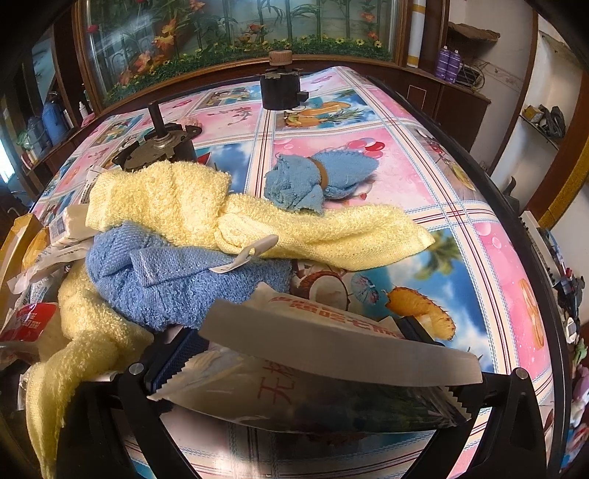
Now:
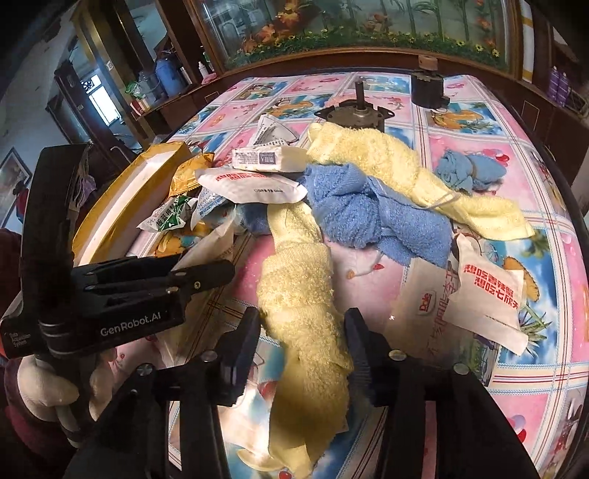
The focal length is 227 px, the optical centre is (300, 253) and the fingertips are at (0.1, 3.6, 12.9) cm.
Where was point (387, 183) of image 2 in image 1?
[176, 237]
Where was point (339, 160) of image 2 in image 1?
[116, 221]
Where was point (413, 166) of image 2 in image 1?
[212, 199]
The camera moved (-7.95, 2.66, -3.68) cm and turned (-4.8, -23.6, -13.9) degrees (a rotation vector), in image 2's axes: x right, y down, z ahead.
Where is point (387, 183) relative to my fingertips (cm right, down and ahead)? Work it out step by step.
In image 1: (176, 237)
Lens distortion: too large to triangulate
Depth ~ 15.8 cm
Right of the camera ~ 6.6 cm
Down from the camera ~ -5.3 cm
Offset = (right, down, depth) - fingertips = (6.6, -5.3, 15.8) - (0.1, 3.6, 12.9) = (6.5, -8.9, 2.9) cm
Would closing now pinch that exact spot? no
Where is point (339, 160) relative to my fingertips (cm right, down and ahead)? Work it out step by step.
In image 1: (116, 221)
Lens distortion: too large to triangulate
Depth ~ 15.7 cm
Right of the camera ~ 2.9 cm
Down from the camera ~ -6.9 cm
Offset = (right, down, depth) - fingertips = (2.9, -6.9, 15.7) - (0.1, 3.6, 12.9) = (2.8, -10.5, 2.8) cm
Would closing now pinch that exact spot? no
